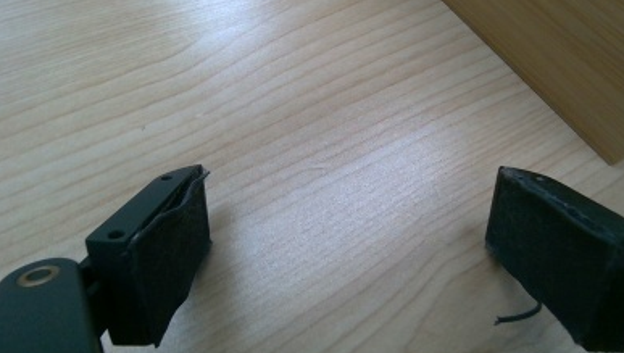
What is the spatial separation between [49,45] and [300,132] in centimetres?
10.9

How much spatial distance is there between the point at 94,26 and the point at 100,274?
0.125 meters

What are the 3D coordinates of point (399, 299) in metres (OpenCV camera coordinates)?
(0.024, 0.034, 0.096)

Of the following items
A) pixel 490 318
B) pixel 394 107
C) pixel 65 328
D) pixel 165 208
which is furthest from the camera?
pixel 394 107

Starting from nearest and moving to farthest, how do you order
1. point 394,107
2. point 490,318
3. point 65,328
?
point 65,328 < point 490,318 < point 394,107

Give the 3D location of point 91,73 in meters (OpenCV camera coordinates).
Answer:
(-0.084, -0.039, 0.133)

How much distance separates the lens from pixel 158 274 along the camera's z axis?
0.219 ft

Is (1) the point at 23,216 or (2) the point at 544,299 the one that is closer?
(2) the point at 544,299

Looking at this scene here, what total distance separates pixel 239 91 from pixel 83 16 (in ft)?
0.260

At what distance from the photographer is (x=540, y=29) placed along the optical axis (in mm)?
115

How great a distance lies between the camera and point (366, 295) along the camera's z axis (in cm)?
9.6

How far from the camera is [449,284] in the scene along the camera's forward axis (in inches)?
3.84

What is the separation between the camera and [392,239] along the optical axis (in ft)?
0.339

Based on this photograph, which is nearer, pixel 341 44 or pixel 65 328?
pixel 65 328

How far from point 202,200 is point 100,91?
7.6cm

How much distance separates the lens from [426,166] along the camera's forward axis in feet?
0.373

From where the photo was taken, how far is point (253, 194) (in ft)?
0.363

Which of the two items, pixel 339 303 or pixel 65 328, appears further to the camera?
pixel 339 303

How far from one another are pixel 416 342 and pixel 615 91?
93 mm

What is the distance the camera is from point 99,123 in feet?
0.403

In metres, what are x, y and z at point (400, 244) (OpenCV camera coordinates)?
(0.026, 0.020, 0.103)

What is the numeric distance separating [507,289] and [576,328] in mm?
32

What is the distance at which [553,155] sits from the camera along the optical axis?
4.51 inches
